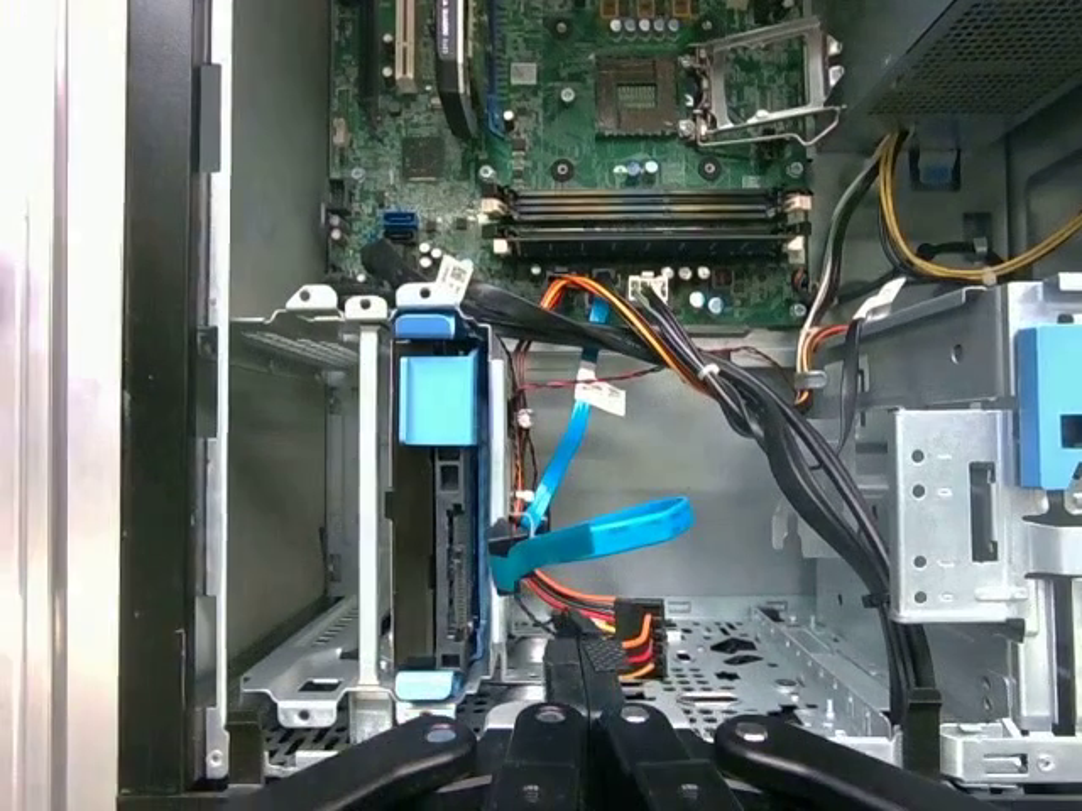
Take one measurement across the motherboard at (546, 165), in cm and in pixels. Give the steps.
True span ≈ 24.4 cm
Edge pixels: (330, 165), (808, 165)
Span in pixels = 808 - 330 = 478 px
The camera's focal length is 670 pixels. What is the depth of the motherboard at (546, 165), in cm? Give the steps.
Depth = focal length · true span / span in pixels = 670 · 24.4 / 478 = 34.2 cm
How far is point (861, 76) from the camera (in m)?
0.296
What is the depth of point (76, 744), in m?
0.179
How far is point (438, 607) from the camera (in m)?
0.201
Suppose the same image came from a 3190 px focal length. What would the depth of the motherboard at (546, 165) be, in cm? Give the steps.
Depth = focal length · true span / span in pixels = 3190 · 24.4 / 478 = 162.8 cm
